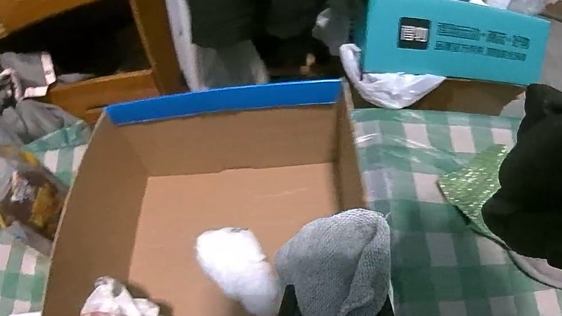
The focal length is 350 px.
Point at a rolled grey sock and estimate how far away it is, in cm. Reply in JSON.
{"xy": [341, 266], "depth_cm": 10.1}
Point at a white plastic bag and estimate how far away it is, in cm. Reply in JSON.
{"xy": [387, 83], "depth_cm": 52.5}
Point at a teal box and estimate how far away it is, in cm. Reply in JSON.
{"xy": [455, 40], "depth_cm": 49.4}
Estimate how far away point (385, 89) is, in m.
0.528
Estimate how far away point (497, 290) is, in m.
0.307
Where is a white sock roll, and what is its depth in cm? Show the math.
Location: (238, 266)
Opposite edges: (218, 287), (267, 258)
Span in the image = sqrt((267 - 218)^2 + (287 - 258)^2) = 57 px
Real span ≈ 4.7 cm
Depth = focal length * real span / span in the image = 350 * 4.7 / 57 = 28.9 cm
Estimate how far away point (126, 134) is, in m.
0.298
